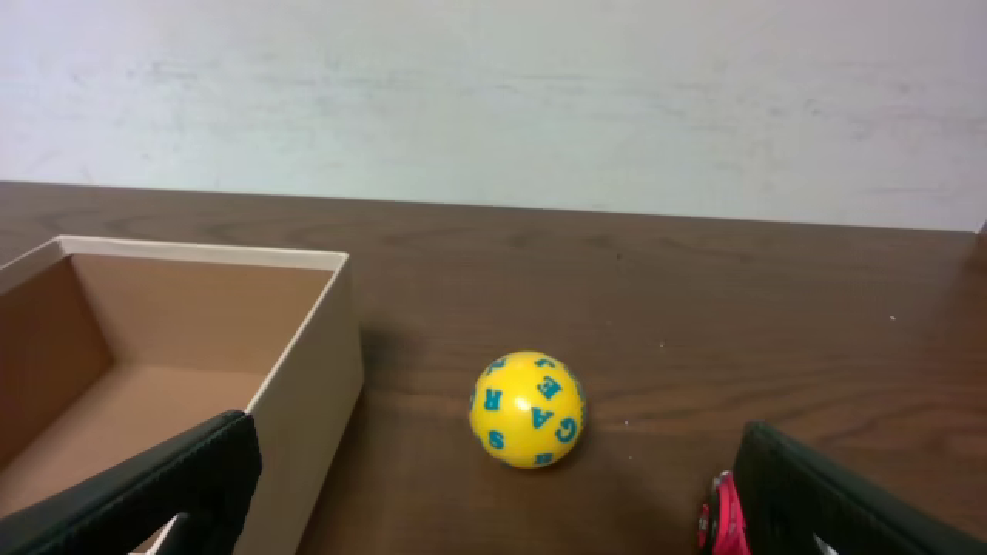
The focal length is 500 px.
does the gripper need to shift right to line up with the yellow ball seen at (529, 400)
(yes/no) yes
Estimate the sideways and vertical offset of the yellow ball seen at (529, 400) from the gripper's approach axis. 2 centimeters to the right; 9 centimeters down
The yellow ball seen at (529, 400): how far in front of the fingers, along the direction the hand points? 14 centimeters
